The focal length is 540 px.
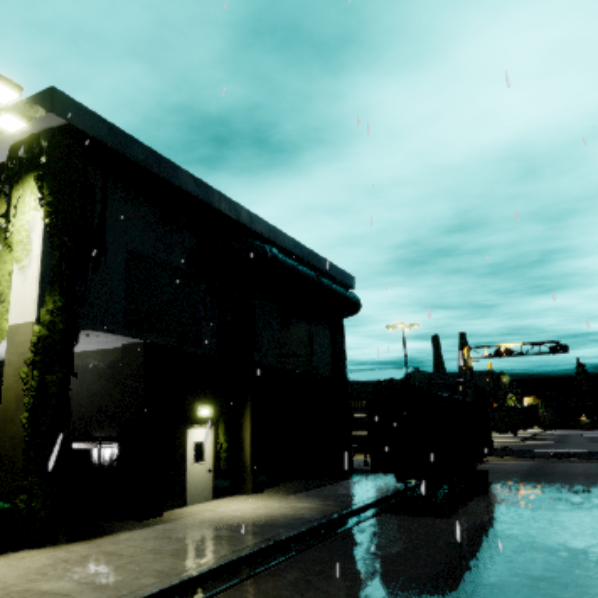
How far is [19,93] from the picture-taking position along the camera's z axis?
11045 millimetres

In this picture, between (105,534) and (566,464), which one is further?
(566,464)

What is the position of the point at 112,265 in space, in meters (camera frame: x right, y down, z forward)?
(-5.53, -0.99, 15.12)

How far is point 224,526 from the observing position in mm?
13913

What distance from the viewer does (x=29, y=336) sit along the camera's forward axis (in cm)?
1181

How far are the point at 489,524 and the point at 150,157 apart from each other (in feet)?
47.0

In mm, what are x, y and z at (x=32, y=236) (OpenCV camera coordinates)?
(-6562, -1532, 12405)

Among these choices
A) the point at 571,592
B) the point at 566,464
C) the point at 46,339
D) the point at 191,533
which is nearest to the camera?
the point at 571,592

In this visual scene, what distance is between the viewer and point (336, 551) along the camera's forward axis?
41.3 feet

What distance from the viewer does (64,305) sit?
1257 cm

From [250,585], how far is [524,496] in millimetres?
15548

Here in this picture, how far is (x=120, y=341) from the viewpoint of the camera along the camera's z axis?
15340mm

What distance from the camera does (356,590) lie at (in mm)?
9780

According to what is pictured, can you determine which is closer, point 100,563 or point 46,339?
point 100,563

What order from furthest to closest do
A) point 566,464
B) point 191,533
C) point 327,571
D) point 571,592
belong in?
point 566,464 > point 191,533 > point 327,571 > point 571,592

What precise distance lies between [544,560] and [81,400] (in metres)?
13.1

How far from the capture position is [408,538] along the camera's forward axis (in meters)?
14.2

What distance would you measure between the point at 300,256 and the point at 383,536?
1355 cm

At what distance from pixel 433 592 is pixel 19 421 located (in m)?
8.98

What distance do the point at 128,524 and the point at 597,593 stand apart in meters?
10.3

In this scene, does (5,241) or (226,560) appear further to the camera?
(5,241)

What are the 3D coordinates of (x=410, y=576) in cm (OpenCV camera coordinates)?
(200, 523, 1071)

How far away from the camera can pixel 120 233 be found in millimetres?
15620
